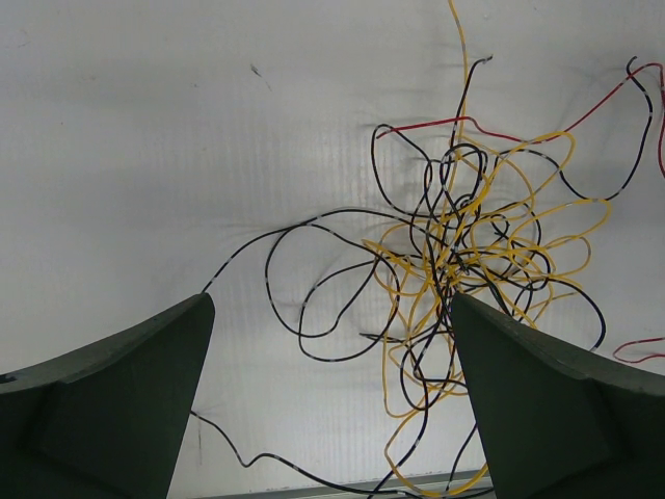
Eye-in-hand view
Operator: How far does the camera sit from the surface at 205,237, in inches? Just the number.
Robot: 9.3
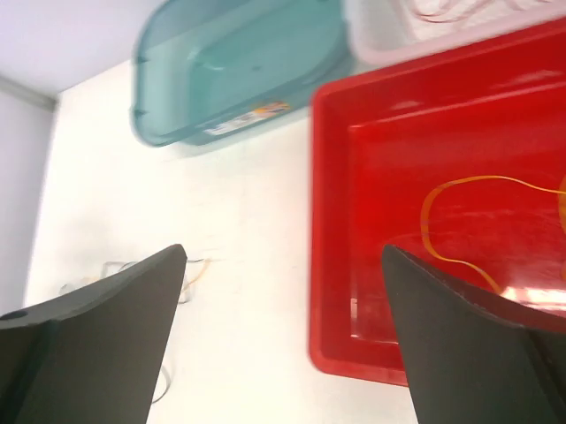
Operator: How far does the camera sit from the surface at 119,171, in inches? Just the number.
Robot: 26.4
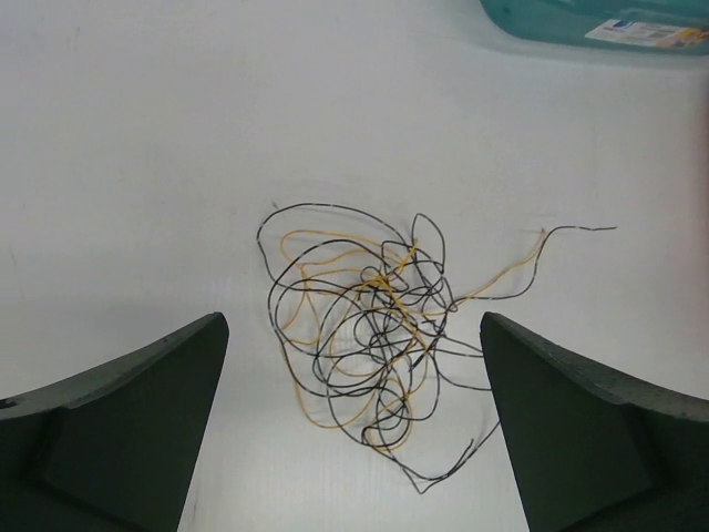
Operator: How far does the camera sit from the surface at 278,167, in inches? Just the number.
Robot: 14.0
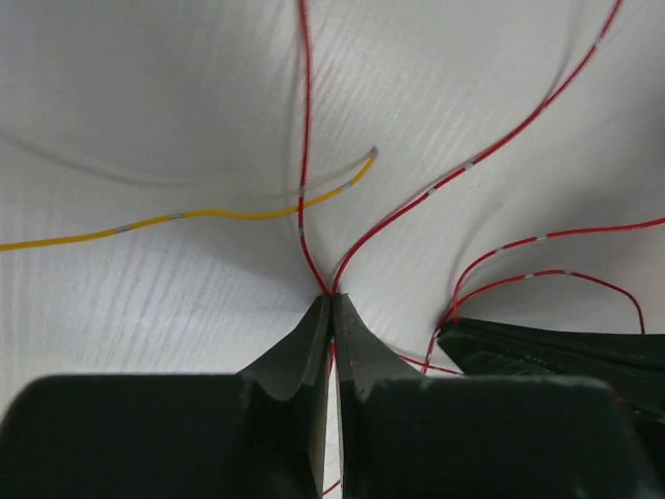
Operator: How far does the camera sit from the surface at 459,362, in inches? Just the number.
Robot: 6.7
